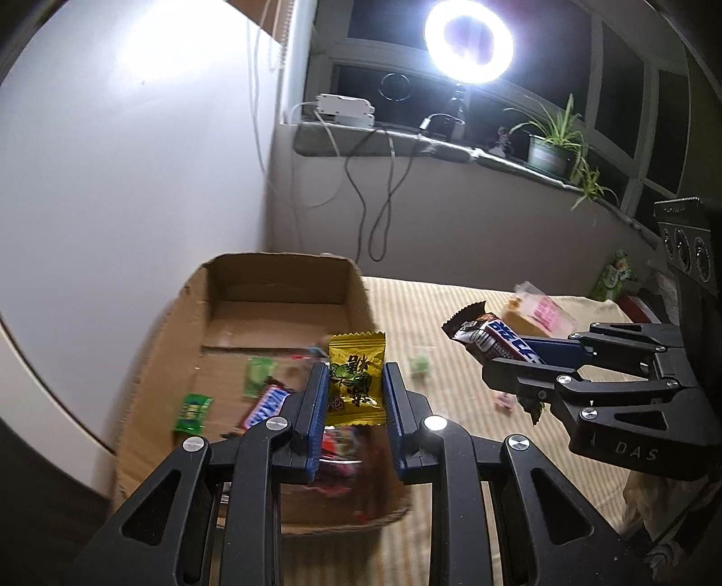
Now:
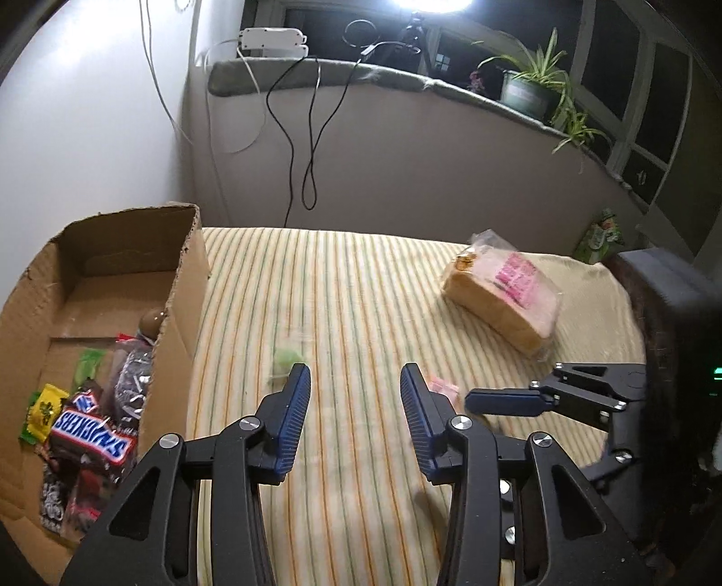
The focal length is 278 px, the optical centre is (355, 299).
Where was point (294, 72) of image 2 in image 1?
[368, 142]
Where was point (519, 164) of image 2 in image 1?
[544, 219]
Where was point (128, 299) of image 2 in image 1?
[285, 322]
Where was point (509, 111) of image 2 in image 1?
[536, 175]
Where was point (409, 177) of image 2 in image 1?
[457, 235]
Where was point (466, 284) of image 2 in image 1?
[516, 318]
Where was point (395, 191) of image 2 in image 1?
[445, 247]
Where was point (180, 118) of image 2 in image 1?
[268, 171]
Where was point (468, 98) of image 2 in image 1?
[504, 167]
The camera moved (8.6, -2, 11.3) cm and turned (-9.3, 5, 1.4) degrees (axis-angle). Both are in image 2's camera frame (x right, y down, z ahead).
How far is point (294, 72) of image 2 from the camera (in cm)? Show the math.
Same point in image 1: (368, 142)
Lens distortion: too large to triangulate
Depth ≈ 36.9 cm
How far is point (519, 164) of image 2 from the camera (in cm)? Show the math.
Same point in image 1: (544, 219)
Lens distortion: too large to triangulate
Depth ≈ 53.3 cm
